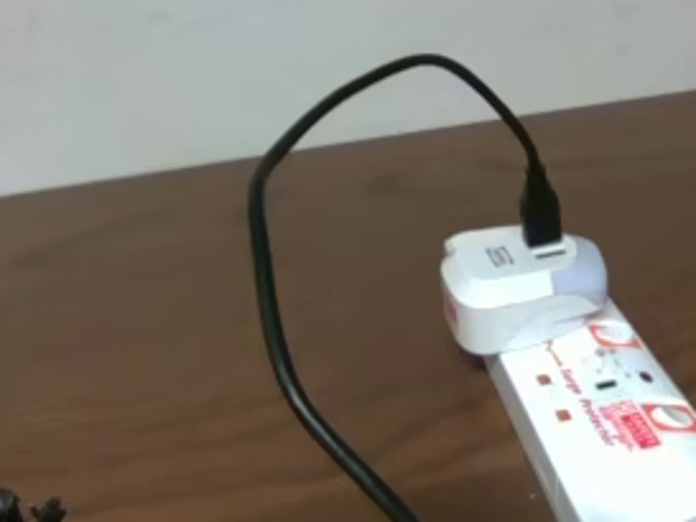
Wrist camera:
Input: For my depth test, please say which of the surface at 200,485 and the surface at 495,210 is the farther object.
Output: surface at 495,210
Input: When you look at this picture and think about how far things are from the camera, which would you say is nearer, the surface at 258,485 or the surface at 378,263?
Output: surface at 258,485
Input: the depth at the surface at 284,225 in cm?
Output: 52.6
